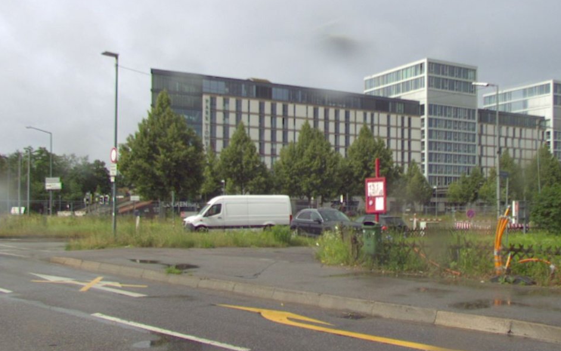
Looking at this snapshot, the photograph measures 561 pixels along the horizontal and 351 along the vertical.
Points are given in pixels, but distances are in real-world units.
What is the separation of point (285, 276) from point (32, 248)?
2365 cm

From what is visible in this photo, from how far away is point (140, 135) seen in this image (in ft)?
219

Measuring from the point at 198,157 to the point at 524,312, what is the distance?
61937 mm

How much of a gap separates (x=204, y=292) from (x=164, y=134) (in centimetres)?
5930

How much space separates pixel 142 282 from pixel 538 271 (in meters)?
7.80

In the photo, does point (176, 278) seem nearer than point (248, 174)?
Yes

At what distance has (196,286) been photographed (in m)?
11.2

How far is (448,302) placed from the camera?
11.7 metres

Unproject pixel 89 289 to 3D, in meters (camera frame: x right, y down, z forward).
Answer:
(-3.61, 2.09, 11.17)

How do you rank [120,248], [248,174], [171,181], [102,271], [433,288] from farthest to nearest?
[248,174], [171,181], [120,248], [102,271], [433,288]

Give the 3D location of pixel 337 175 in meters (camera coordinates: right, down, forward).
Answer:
(7.38, 0.04, 78.06)

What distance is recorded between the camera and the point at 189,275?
12239 mm

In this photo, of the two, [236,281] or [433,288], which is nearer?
[236,281]

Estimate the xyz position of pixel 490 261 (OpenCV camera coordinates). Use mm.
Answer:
(4022, 1604, 11311)

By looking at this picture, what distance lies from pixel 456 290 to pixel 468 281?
503mm

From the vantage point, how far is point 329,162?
3032 inches

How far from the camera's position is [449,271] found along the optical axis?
38.6 feet

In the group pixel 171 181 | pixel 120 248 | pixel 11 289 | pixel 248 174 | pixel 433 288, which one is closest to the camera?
pixel 11 289

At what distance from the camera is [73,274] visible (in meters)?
14.3

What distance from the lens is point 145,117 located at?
6979cm

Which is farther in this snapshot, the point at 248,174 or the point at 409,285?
the point at 248,174

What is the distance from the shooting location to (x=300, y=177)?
254 feet

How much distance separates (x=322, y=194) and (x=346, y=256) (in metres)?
63.4
